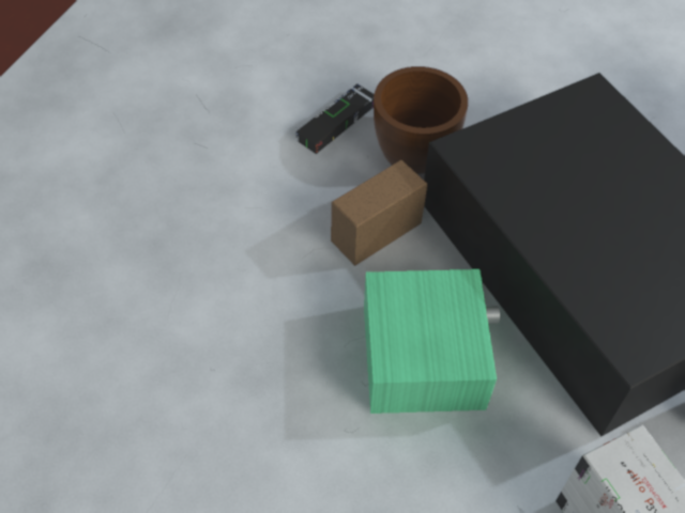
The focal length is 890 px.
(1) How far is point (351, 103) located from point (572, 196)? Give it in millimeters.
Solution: 177
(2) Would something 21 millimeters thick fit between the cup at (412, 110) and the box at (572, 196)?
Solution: No
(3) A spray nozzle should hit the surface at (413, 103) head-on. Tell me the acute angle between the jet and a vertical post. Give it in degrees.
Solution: 80
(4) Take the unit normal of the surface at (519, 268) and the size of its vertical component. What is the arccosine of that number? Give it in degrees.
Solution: 90
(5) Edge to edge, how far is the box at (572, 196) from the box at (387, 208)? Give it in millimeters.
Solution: 9
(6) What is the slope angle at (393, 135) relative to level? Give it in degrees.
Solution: 88
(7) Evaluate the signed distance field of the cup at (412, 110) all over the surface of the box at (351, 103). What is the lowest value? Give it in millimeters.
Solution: 20
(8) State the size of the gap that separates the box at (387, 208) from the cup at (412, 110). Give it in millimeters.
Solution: 17
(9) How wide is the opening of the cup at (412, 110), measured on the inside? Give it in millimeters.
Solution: 50
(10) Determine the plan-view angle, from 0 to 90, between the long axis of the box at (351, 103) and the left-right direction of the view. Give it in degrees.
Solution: 48
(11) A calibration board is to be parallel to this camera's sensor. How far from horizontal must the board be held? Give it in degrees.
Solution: 35
